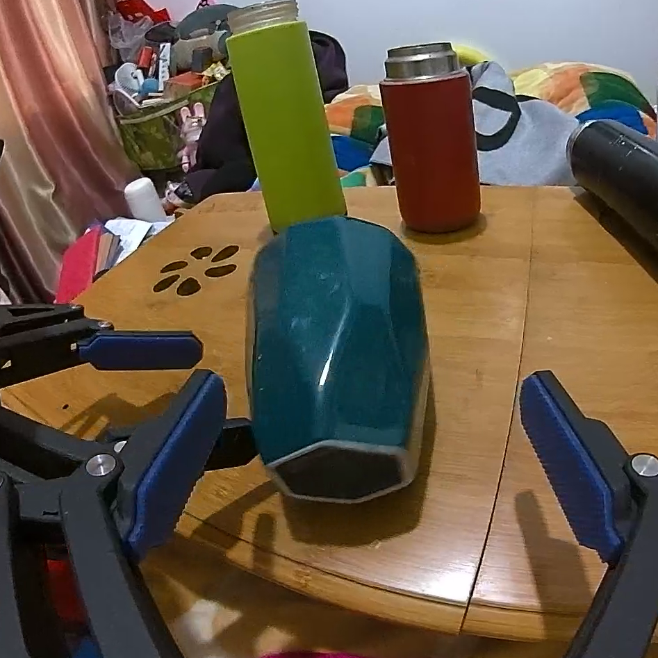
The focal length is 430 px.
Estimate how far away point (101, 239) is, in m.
0.809
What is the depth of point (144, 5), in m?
1.701
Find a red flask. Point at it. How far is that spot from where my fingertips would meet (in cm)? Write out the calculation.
Where the fingertips would meet: pixel (372, 384), depth ≈ 12.9 cm
Red flask: pixel (426, 87), depth ≈ 24.7 cm
Forward = object depth - fingertip depth = 24.7 - 12.9 = 11.8 cm
Right of the fingertips ≈ 3.4 cm
Down from the fingertips ≈ -14.6 cm
Distance = √(forward² + right² + down²) = √(11.8² + 3.4² + (-14.6)²) = 19.1 cm
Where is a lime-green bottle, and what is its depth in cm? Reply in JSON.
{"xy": [268, 44], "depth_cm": 26.4}
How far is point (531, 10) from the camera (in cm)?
140.1
